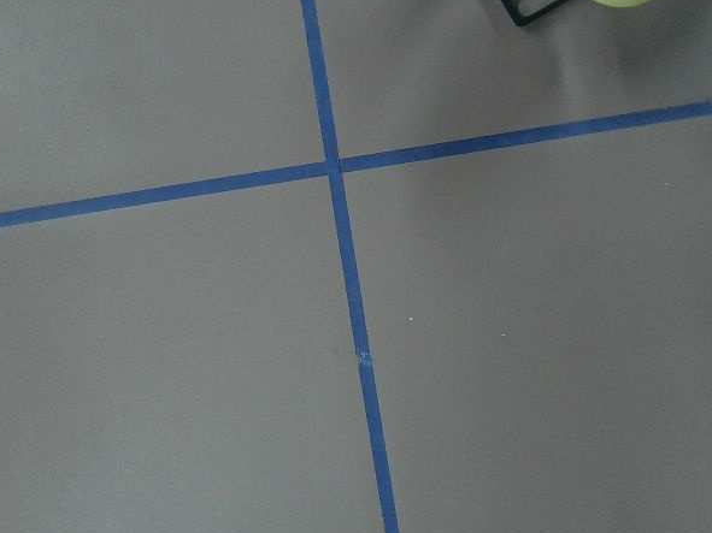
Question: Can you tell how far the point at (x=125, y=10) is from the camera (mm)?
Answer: 391 mm.

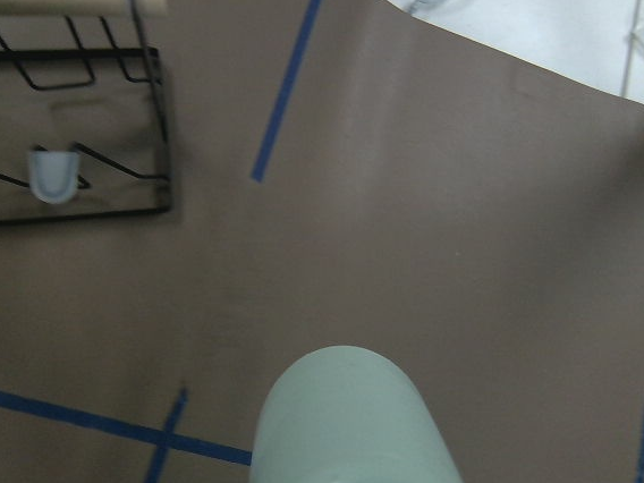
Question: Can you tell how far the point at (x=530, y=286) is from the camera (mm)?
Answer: 484 mm.

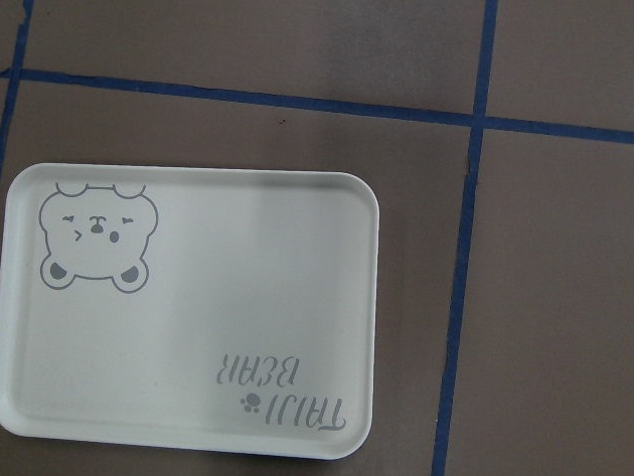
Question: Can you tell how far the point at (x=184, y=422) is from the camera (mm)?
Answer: 376 mm.

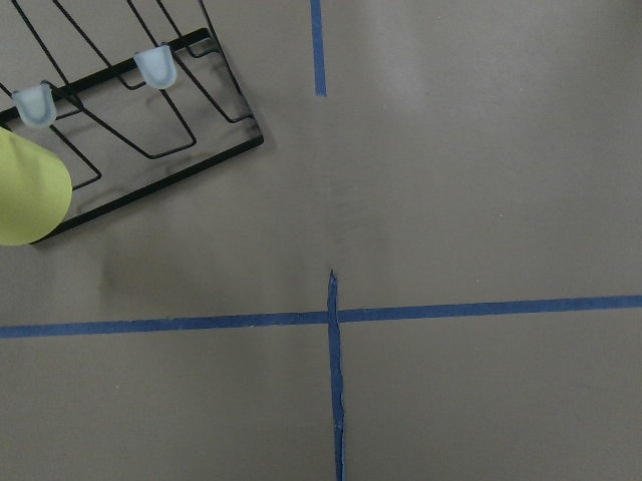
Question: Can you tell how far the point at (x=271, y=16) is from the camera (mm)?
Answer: 462 mm.

